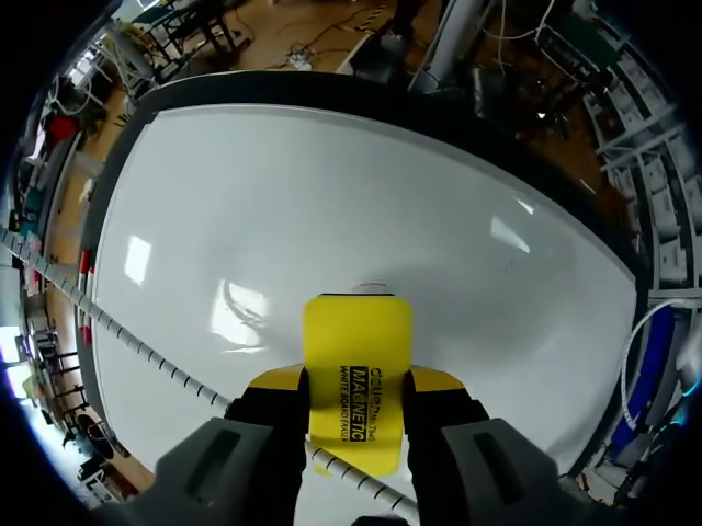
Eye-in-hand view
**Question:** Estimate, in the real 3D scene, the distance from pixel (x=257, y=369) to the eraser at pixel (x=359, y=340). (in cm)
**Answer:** Roughly 12.4 centimetres

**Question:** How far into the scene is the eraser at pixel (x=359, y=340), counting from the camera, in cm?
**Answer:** Roughly 9.4 centimetres

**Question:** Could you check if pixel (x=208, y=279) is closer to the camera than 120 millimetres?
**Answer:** No

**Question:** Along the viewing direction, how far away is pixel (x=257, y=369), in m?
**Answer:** Roughly 0.167 metres

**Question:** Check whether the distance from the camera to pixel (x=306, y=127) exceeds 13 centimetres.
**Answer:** Yes

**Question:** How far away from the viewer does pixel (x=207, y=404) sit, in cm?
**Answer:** Roughly 16.3 centimetres

